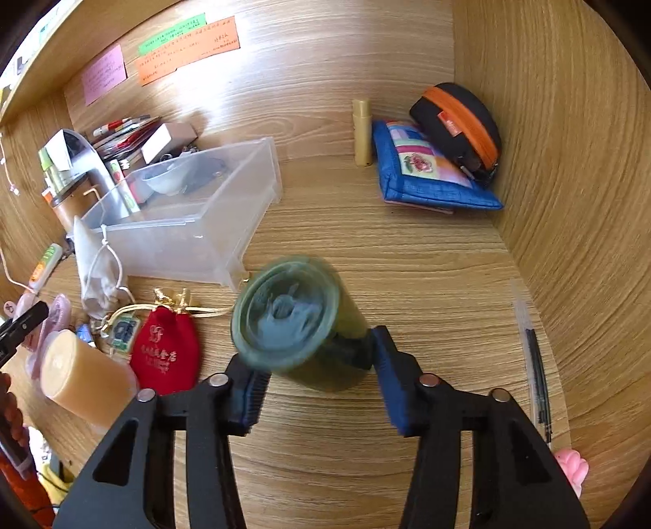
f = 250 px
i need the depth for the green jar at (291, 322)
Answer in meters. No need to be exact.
Relative to the camera, the green jar at (291, 322) sits at a depth of 0.08 m.
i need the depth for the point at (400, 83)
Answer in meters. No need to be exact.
Relative to the camera, the point at (400, 83) sits at a depth of 0.28 m.
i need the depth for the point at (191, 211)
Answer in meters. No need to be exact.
Relative to the camera, the point at (191, 211) sits at a depth of 0.31 m.
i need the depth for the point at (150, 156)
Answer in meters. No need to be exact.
Relative to the camera, the point at (150, 156) sits at a depth of 0.31 m.
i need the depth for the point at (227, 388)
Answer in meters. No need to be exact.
Relative to the camera, the point at (227, 388) sits at a depth of 0.07 m.
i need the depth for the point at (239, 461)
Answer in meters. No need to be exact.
Relative to the camera, the point at (239, 461) sits at a depth of 0.11 m.
